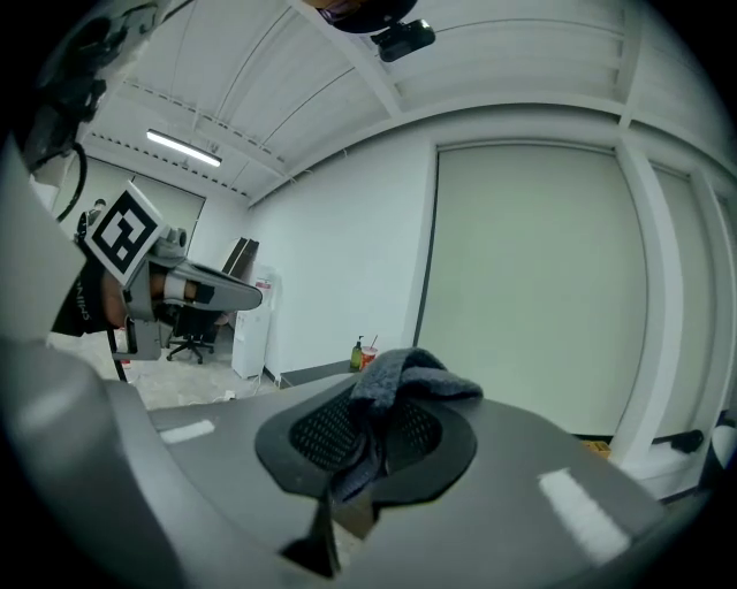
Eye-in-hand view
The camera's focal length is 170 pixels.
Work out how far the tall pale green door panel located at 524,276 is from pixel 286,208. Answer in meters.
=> About 2.55 m.
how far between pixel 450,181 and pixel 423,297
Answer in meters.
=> About 0.88 m.
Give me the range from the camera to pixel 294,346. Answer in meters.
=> About 1.47 m.
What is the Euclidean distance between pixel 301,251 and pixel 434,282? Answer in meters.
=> About 1.29 m.
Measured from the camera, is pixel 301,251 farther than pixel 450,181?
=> Yes.
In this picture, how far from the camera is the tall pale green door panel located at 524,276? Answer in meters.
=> About 0.78 m.
